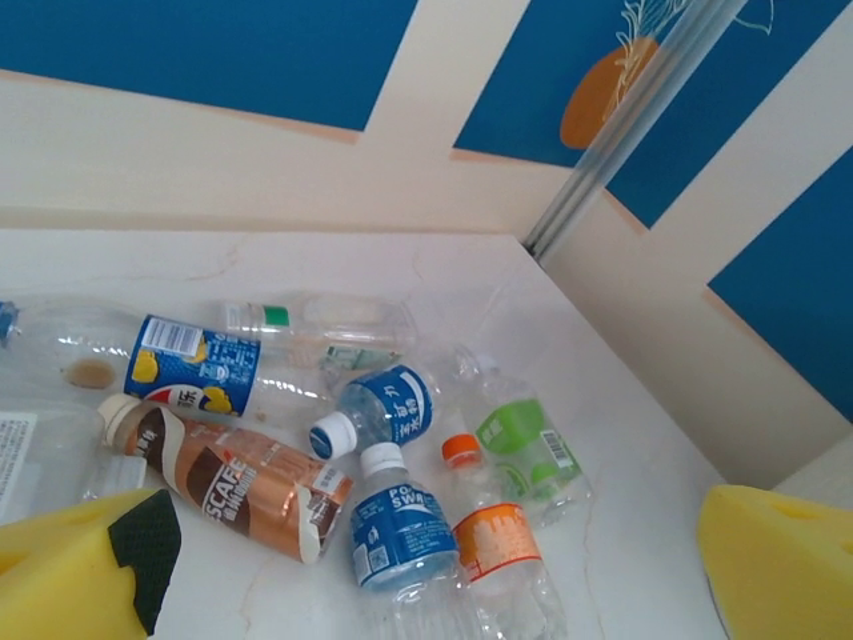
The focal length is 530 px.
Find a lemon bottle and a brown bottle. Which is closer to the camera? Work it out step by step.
Lemon bottle: pixel (200, 367), depth ≈ 34.3 cm
Brown bottle: pixel (253, 487), depth ≈ 30.3 cm
Compare the depths: 30.3 < 34.3
Closer to the camera: brown bottle
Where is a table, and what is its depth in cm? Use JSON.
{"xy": [640, 440], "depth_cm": 59.6}
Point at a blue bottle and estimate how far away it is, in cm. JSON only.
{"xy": [400, 527], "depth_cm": 32.2}
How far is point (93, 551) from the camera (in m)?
0.07
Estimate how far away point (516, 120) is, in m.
0.64
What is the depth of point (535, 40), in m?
0.56
